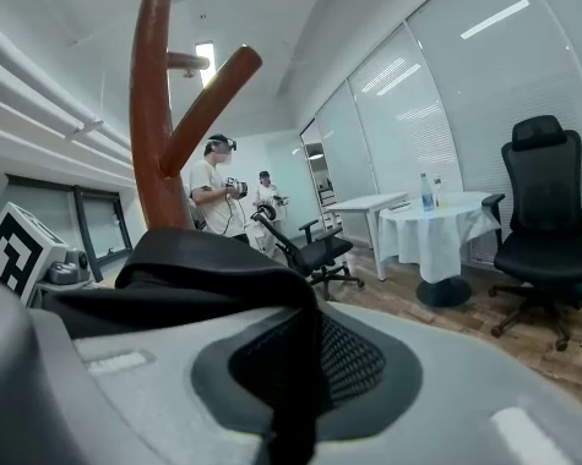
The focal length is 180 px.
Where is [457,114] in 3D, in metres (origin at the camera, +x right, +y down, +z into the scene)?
(1.319, -0.917, 0.953)

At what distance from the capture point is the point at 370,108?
1783 millimetres

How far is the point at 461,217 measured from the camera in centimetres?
71.5

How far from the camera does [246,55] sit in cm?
8.1

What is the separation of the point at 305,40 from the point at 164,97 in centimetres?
352.2

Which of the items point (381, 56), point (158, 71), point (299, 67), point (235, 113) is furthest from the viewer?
point (235, 113)

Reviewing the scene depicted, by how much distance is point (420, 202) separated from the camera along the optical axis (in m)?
1.126

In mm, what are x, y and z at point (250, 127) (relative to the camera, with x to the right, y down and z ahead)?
(-910, -2237, 3596)

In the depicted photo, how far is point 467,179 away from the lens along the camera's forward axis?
3.581 ft

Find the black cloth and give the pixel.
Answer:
(207,264)

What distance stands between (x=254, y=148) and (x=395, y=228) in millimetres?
3488

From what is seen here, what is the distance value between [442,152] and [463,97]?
1.646 ft

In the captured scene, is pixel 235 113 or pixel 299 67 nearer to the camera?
pixel 299 67

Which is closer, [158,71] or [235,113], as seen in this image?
[158,71]

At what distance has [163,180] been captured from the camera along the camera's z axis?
11.2 centimetres

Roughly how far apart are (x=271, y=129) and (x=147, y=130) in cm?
425.5

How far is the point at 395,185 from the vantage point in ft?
6.161

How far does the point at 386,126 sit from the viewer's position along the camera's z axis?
1.681 meters
